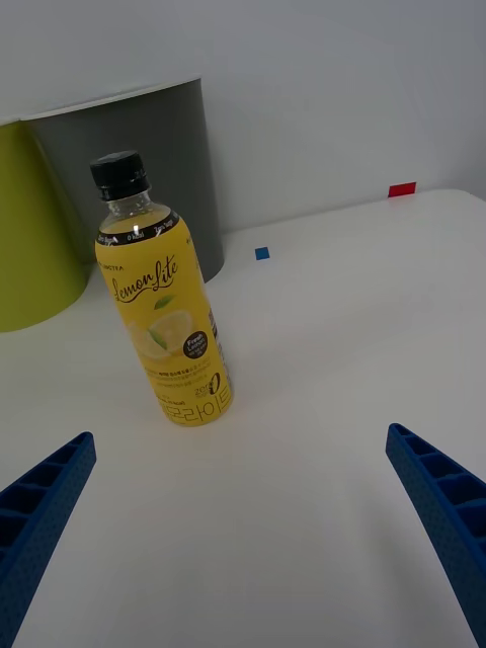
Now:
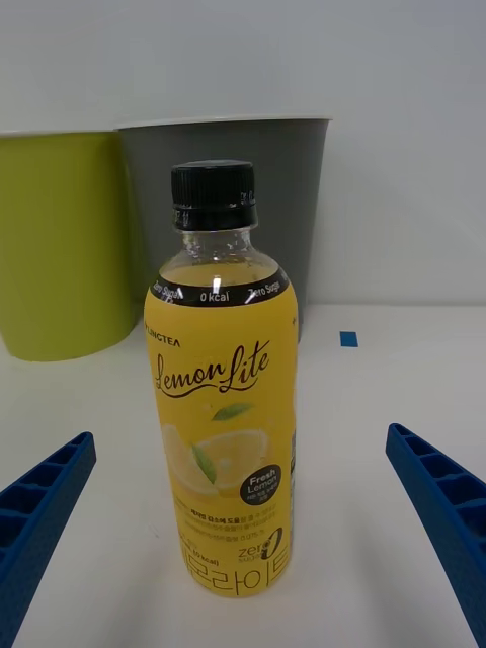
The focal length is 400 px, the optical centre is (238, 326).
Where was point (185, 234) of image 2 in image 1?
[109, 203]
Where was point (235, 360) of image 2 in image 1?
[157, 270]
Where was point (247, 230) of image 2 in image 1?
[146, 192]
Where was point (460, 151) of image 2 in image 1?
[318, 77]
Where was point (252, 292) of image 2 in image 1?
[157, 228]
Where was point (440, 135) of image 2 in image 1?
[300, 65]
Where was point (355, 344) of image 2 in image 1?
[268, 256]
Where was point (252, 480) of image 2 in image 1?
[189, 342]
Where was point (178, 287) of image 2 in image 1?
[113, 235]
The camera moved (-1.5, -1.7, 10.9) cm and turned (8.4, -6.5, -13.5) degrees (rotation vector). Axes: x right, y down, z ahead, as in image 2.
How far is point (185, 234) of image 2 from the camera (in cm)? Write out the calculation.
Same point in image 1: (109, 203)
Lens distortion: small
Without the rotation = (109, 203) rotated by (-8.4, 6.5, 13.5) degrees = (184, 247)
Parallax in y = 247 - 234 = 13 px
Pixels from centre = 247 - 326 = -79 px
Depth = (focal length * move down - pixels from centre * move ahead) / parallax = (400 * (-1.7) - (-79) * 10.9) / 13 = (-680 - (-861.1)) / 13 = 181.1 / 13 = 13.9 cm
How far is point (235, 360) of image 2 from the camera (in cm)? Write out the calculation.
Same point in image 1: (157, 270)
Lens distortion: small
Without the rotation = (157, 270) rotated by (-8.4, 6.5, 13.5) degrees = (212, 317)
Parallax in y = 317 - 360 = -43 px
Pixels from centre = 317 - 326 = -9 px
Depth = (focal length * move down - pixels from centre * move ahead) / parallax = (400 * (-1.7) - (-9) * 10.9) / (-43) = (-680 - (-98.1)) / (-43) = -581.9 / (-43) = 13.5 cm
